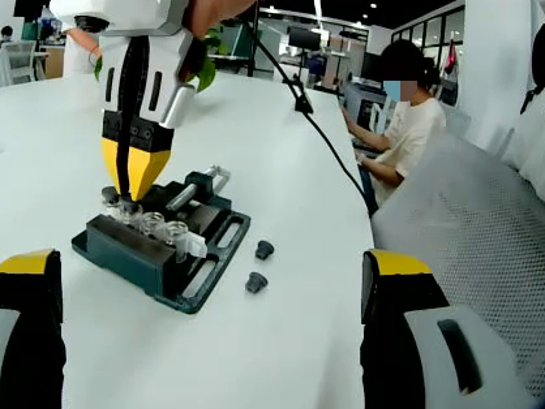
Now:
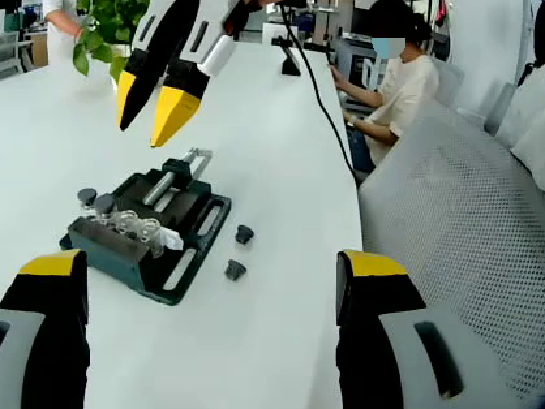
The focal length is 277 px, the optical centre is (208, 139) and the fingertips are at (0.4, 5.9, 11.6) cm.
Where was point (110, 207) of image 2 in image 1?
[134, 207]
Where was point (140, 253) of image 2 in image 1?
[164, 255]
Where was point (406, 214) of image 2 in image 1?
[417, 239]
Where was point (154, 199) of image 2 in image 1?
[177, 207]
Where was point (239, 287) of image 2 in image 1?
[260, 299]
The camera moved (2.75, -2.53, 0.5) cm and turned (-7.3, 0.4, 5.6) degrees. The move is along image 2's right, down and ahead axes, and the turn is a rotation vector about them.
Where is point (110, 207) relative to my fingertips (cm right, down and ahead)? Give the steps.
In image 1: (134, 207)
Lens distortion: too large to triangulate
Depth by eye ~ 22.1 cm
Right of the camera ~ -8.4 cm
Down from the camera ~ 5.9 cm
From the fingertips = (right, down, depth) - fingertips = (-8.4, 5.9, 22.1) - (0.4, 5.9, 11.6) = (-8.8, 0.0, 10.5) cm
Between the fingers? no
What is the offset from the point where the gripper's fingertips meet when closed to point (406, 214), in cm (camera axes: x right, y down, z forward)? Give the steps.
In image 1: (417, 239)
Lens distortion: too large to triangulate
Depth by eye ~ 24.4 cm
Right of the camera ~ 22.1 cm
Down from the camera ~ 8.4 cm
From the fingertips = (right, down, depth) - fingertips = (22.1, 8.4, 24.4) - (0.4, 5.9, 11.6) = (21.7, 2.5, 12.8) cm
Between the fingers? no
